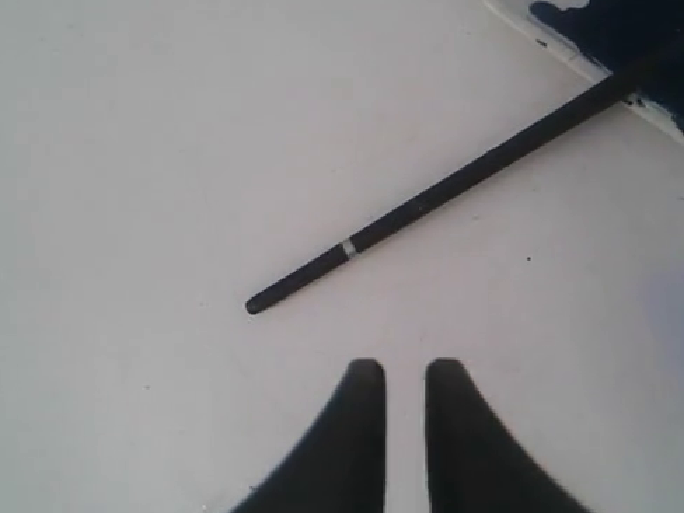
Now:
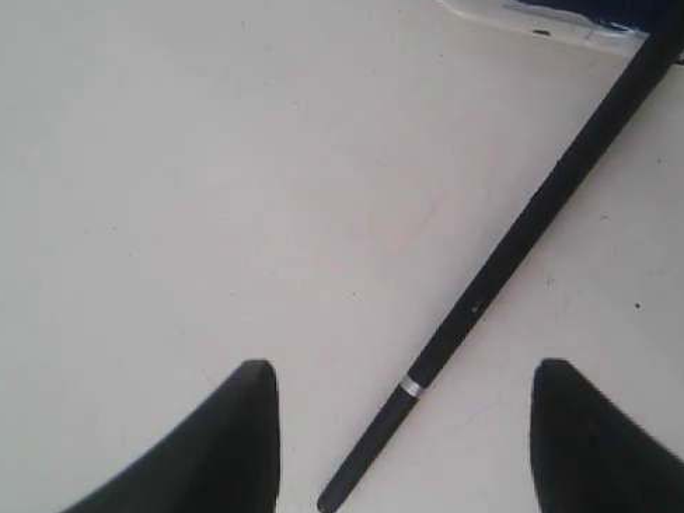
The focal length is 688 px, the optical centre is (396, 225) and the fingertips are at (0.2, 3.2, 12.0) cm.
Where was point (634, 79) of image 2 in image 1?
[588, 100]
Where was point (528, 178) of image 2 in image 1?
[487, 141]
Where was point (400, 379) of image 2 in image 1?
[342, 239]
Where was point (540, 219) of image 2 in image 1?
[484, 169]
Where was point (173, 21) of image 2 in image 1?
out of view
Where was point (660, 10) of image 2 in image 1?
[627, 60]
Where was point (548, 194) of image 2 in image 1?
[494, 157]
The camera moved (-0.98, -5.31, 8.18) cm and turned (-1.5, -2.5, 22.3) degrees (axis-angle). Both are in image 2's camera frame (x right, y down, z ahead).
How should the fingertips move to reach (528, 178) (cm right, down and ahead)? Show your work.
Match in image 1: (487, 141)
Lens distortion: small
With the camera's turn undone = (487, 141) rotated by (1.5, 2.5, -22.3) degrees = (475, 88)
Disparity in y = 88 - 178 = -90 px
Pixels from centre = 88 - 225 = -137 px
Depth = (focal length · move down - pixels from centre · move ahead) / disparity = (688 · (-5.31) - (-137) · 8.18) / (-90) = (-3653.28 - (-1120.66)) / (-90) = -2532.62 / (-90) = 28.1 cm
Right of the camera = (x - centre x) · depth / focal length = (528 - 396) · 28.1 / 688 = 5.4 cm
Down from the camera = (y - centre y) · depth / focal length = (178 - 225) · 28.1 / 688 = -1.9 cm
Offset = (right, down, depth) - fingertips = (5.4, -1.9, 28.1) - (0.2, 3.2, 12.0) = (5.2, -5.1, 16.1) cm
Would the fingertips close on that exact spot? no
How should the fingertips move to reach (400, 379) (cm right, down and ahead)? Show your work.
Match in image 1: (342, 239)
Lens distortion: small
With the camera's turn undone = (342, 239) rotated by (1.5, 2.5, -22.3) degrees = (377, 235)
Disparity in y = 235 - 379 = -144 px
Pixels from centre = 235 - 225 = 10 px
Depth = (focal length · move down - pixels from centre · move ahead) / disparity = (688 · (-5.31) - 10 · 8.18) / (-144) = (-3653.28 - 81.8) / (-144) = -3735.08 / (-144) = 25.9 cm
Right of the camera = (x - centre x) · depth / focal length = (400 - 396) · 25.9 / 688 = 0.2 cm
Down from the camera = (y - centre y) · depth / focal length = (379 - 225) · 25.9 / 688 = 5.8 cm
Offset = (right, down, depth) - fingertips = (0.2, 5.8, 25.9) - (0.2, 3.2, 12.0) = (0.0, 2.6, 13.9) cm
Would the fingertips close on that exact spot? no
